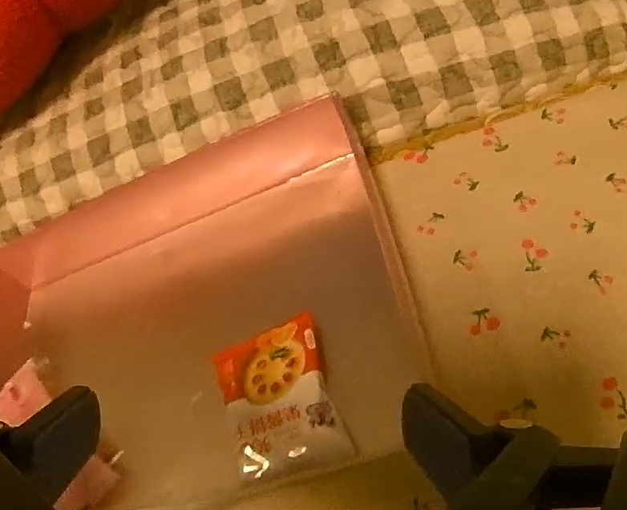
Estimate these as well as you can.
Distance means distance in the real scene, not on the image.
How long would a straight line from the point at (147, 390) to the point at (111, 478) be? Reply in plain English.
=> approx 5.2 centimetres
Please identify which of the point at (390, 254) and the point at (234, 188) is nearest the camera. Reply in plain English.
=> It's the point at (390, 254).
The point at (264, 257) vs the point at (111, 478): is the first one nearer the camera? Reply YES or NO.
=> NO.
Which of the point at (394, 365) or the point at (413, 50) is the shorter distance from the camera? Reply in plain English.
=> Looks like the point at (394, 365).
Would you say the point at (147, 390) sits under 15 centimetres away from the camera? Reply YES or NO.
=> NO.
